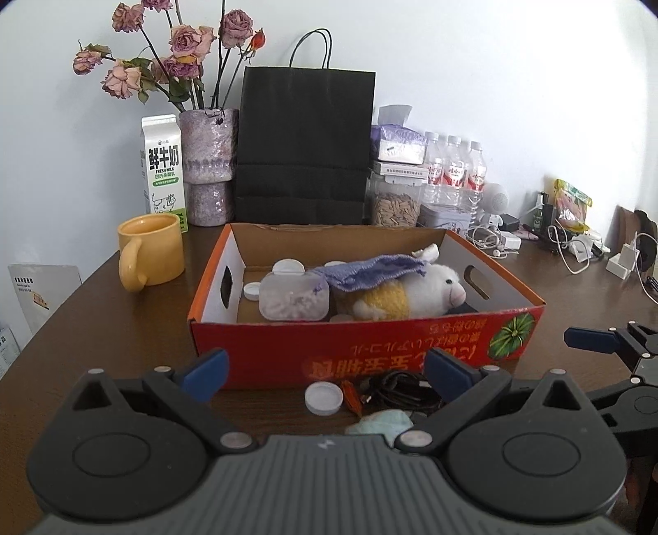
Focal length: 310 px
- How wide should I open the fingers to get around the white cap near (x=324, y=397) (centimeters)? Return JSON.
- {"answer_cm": 3.0}
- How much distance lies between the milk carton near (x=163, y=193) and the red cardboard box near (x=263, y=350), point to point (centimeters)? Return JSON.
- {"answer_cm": 43.1}
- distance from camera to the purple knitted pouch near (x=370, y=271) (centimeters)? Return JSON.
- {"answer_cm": 27.3}
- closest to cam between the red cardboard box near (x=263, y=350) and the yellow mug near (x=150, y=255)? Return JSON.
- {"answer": "red cardboard box"}
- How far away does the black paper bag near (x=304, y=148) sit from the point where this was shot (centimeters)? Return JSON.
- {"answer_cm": 54.3}
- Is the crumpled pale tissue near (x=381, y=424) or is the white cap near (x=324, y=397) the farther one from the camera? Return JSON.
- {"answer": "white cap"}
